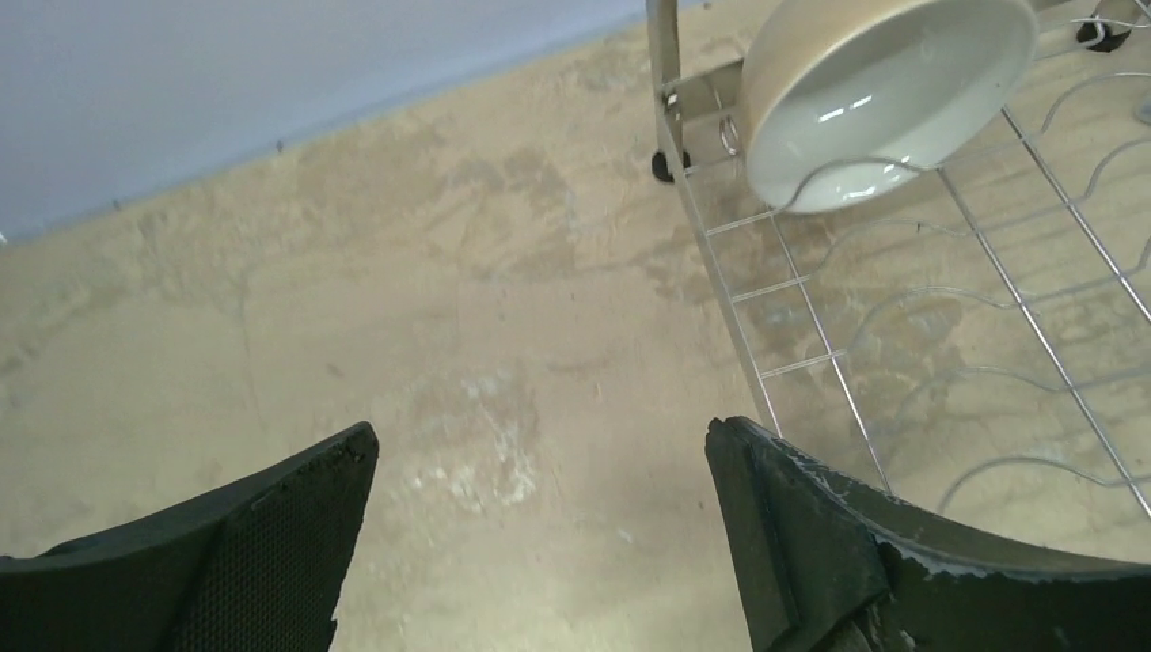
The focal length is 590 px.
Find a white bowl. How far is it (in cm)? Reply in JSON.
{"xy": [881, 78], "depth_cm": 24.9}
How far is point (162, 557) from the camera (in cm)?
7.2
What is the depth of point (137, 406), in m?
0.36
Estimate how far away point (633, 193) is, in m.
0.36
